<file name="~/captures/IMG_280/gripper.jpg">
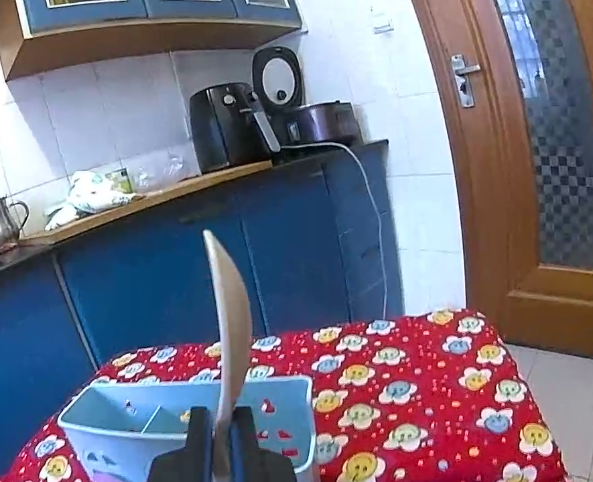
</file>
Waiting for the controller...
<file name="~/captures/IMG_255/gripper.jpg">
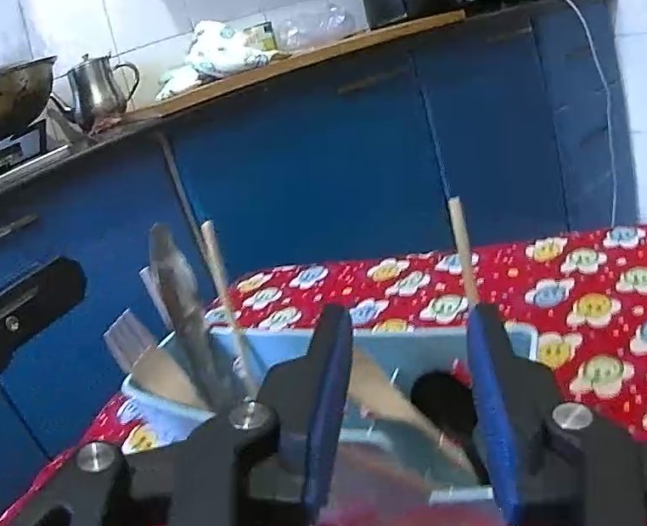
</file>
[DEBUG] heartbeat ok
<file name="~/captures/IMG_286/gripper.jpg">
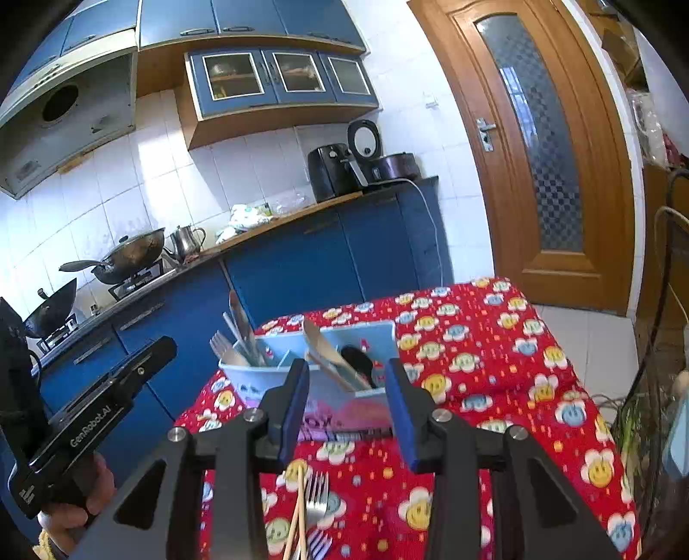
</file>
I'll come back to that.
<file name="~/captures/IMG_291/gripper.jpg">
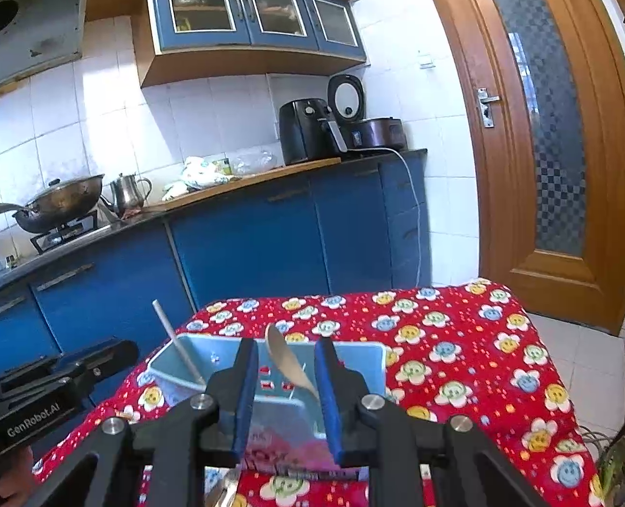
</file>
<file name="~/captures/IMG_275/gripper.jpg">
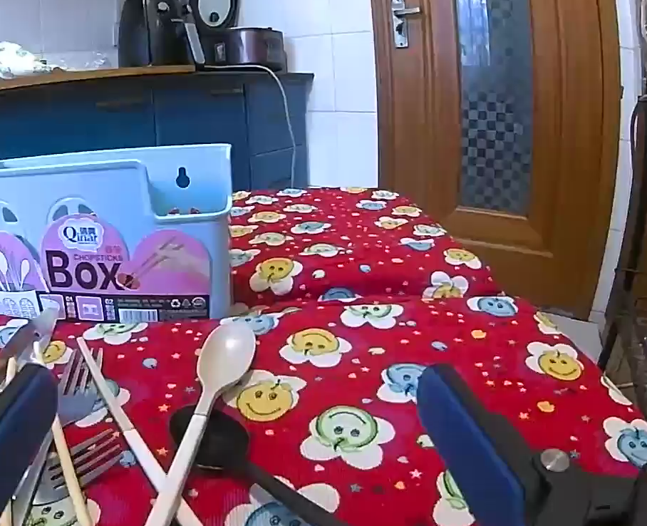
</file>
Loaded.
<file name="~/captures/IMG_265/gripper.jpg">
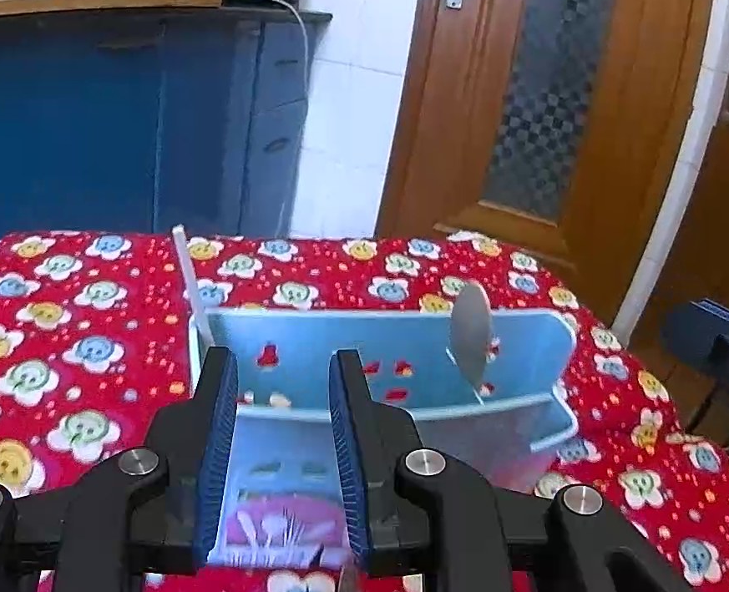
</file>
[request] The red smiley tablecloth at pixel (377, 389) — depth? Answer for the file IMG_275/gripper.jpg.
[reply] 20.7cm
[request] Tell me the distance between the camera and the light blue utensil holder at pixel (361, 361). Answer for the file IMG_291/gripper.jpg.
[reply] 21.8cm
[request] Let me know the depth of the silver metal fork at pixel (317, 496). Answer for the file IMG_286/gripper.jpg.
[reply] 19.7cm
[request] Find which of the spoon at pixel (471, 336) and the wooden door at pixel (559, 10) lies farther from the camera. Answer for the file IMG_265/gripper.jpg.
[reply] the wooden door
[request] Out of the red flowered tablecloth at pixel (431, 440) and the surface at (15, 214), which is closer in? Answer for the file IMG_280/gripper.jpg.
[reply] the red flowered tablecloth at pixel (431, 440)
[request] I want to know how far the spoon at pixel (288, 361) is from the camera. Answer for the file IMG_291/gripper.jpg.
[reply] 21.0cm
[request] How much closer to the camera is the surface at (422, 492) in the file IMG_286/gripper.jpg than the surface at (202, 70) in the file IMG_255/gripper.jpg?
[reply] 60.9cm
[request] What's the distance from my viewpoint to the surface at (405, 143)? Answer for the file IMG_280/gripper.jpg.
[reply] 150.2cm
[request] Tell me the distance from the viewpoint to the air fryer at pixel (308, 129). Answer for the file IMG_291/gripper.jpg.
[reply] 114.1cm
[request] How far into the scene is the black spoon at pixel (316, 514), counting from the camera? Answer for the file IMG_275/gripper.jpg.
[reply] 12.2cm
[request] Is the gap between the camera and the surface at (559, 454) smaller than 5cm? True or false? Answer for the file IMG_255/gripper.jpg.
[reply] false
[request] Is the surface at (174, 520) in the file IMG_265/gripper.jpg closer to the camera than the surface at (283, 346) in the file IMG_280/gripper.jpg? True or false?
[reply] true
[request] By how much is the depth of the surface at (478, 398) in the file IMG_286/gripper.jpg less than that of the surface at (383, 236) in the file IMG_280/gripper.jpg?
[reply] 131.1cm
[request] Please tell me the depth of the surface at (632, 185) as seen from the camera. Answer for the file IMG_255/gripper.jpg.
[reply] 138.2cm
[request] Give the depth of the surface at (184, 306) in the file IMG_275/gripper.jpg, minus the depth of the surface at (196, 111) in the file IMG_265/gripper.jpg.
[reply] -66.6cm
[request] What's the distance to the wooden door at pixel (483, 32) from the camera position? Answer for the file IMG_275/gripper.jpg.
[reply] 122.9cm
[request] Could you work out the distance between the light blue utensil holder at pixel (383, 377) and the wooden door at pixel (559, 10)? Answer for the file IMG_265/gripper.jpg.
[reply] 137.5cm
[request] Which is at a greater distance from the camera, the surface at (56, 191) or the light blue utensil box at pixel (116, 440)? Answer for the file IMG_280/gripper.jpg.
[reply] the surface at (56, 191)
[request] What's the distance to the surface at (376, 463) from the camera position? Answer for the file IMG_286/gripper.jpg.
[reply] 22.0cm
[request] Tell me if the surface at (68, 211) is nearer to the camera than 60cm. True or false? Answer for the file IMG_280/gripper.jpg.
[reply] false
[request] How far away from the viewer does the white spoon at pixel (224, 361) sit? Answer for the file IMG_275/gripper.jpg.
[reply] 21.3cm
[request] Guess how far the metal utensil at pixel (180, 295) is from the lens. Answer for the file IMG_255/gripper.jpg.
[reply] 26.9cm
